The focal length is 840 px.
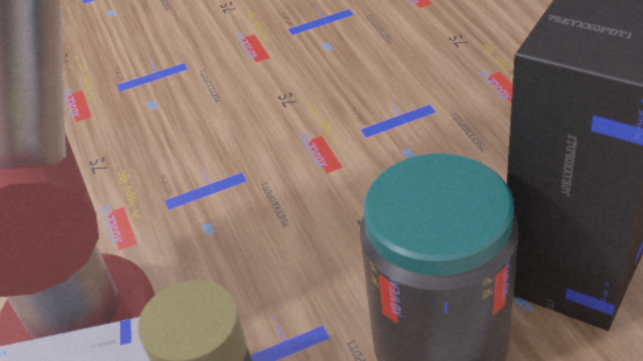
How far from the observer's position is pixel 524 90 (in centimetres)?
41.6

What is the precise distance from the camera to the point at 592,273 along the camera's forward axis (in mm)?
475

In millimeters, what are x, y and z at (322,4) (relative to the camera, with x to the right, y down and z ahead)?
(1, -165, 795)

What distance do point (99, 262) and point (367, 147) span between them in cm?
23.6

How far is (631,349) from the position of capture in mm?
491

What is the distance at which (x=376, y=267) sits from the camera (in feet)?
1.388

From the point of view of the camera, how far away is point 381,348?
478 millimetres

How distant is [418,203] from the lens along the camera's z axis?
424 millimetres

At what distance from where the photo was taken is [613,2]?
1.396 ft

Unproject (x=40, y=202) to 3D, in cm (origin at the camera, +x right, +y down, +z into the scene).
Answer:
(-13.5, 1.0, 41.0)

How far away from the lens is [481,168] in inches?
17.20
